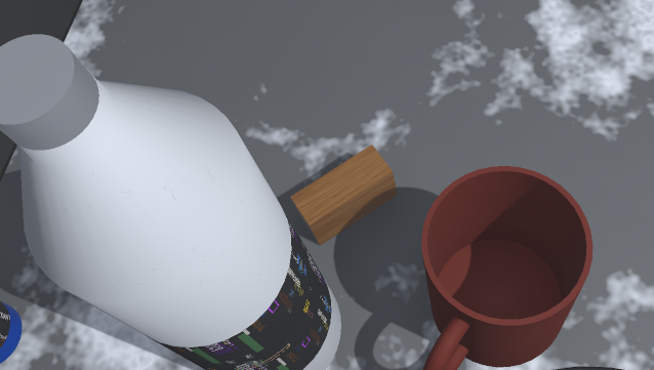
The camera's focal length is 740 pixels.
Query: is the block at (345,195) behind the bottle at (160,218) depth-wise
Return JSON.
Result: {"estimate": true}
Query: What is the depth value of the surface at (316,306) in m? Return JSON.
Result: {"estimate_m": 0.405}
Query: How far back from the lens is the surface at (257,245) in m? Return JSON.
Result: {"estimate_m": 0.296}
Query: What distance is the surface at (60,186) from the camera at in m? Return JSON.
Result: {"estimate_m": 0.234}
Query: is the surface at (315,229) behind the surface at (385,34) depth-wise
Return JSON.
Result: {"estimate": false}
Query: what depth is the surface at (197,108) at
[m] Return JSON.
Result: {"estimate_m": 0.277}
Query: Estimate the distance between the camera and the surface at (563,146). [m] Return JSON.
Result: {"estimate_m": 0.510}
